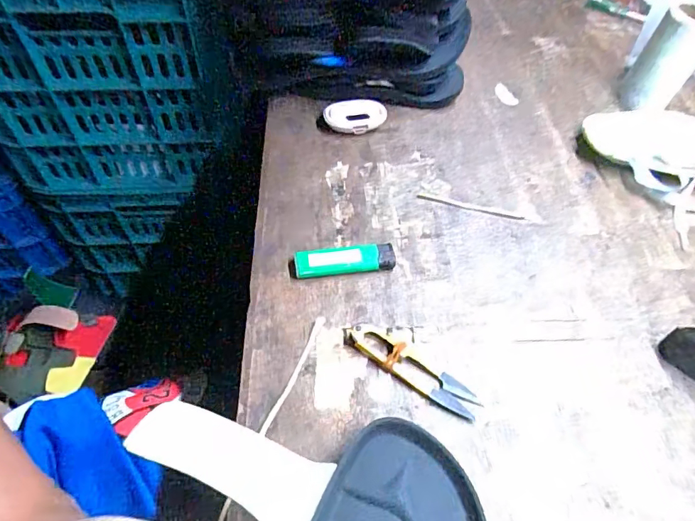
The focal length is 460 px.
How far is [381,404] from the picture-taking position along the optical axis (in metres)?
0.31

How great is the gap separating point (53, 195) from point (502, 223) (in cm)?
63.6

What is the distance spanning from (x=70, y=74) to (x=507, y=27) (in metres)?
0.54

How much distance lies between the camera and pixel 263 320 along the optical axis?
1.139ft

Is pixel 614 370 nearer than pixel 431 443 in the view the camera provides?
No

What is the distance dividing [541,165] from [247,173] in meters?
0.43

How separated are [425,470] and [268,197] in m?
0.27

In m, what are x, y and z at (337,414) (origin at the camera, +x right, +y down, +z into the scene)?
(-0.007, 0.103, 0.308)

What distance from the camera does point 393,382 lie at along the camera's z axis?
0.33m

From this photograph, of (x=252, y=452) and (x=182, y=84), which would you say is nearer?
(x=252, y=452)

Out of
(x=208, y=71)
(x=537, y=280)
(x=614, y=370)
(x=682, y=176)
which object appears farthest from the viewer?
(x=208, y=71)

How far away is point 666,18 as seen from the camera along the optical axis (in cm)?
45.8

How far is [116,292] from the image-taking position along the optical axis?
0.86 meters

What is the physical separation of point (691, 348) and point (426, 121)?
313mm

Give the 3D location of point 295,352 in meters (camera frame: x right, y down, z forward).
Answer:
(-0.037, 0.066, 0.332)

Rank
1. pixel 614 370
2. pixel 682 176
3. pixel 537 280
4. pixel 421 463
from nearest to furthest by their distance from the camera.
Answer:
1. pixel 421 463
2. pixel 614 370
3. pixel 537 280
4. pixel 682 176

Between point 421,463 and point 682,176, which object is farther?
point 682,176

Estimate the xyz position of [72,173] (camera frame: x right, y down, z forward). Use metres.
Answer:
(-0.392, -0.124, 0.656)

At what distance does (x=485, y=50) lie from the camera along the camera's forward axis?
22.23 inches

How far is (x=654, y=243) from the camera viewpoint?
410 mm

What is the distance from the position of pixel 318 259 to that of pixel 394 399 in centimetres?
12.3

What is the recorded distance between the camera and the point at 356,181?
439 millimetres

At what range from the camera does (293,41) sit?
53.0 centimetres
